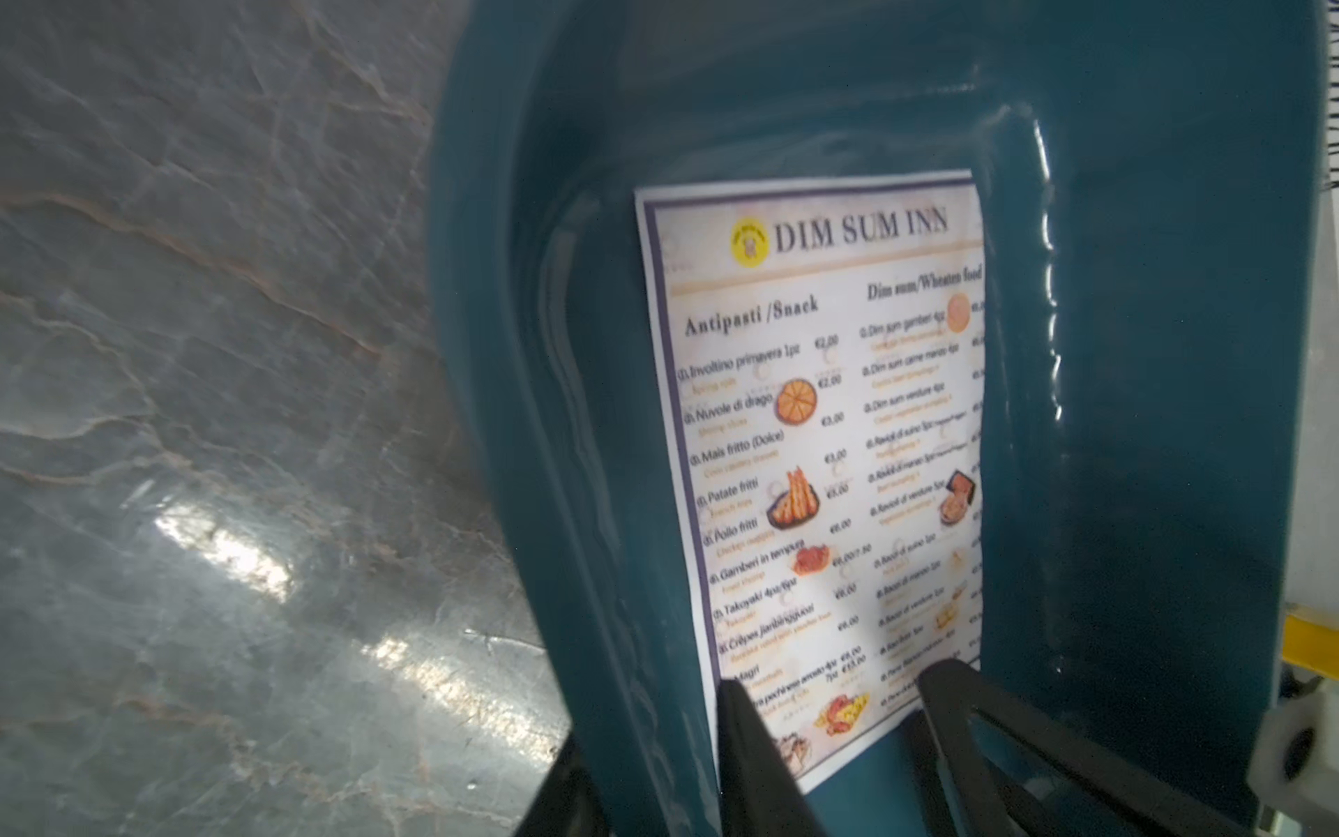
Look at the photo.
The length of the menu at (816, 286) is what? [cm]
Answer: Approximately 19.2 cm.
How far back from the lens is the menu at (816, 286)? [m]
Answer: Approximately 0.136 m.
